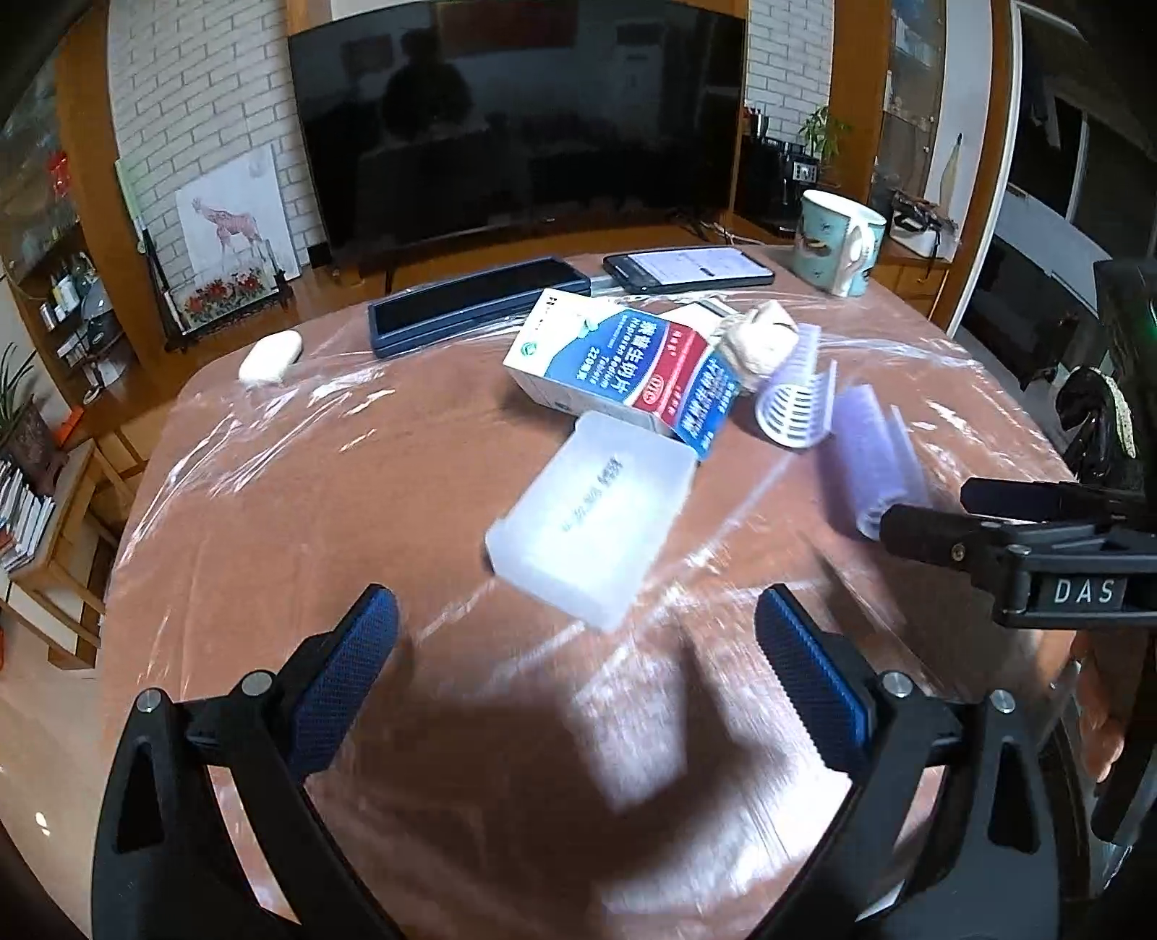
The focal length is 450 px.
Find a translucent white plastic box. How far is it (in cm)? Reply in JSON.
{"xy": [590, 518], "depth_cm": 16.0}
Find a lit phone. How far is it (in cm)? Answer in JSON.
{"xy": [688, 268], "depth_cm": 33.7}
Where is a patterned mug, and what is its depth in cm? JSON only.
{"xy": [839, 243], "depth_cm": 30.0}
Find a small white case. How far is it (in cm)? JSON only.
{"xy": [270, 356], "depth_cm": 26.4}
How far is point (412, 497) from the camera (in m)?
0.198
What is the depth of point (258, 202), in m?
0.987
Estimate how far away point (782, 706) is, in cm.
13.3
